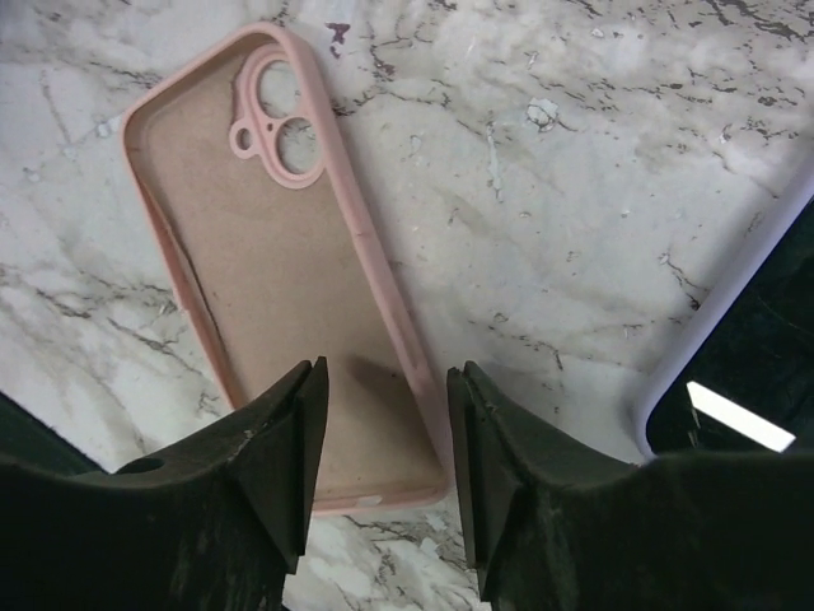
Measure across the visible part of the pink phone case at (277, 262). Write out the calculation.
Real size ~ 15.4 cm
Opposite edges: (198, 57), (372, 507)
Size in the image = sqrt((372 - 198)**2 + (507 - 57)**2) = 482 px
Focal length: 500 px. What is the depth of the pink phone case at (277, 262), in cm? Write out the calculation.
Depth = focal length * real size / size in the image = 500 * 15.4 / 482 = 16.0 cm
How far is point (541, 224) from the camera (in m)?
0.14
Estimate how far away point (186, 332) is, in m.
0.19
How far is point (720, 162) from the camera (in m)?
0.12
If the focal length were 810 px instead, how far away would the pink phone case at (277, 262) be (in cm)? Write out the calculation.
Depth = focal length * real size / size in the image = 810 * 15.4 / 482 = 25.9 cm
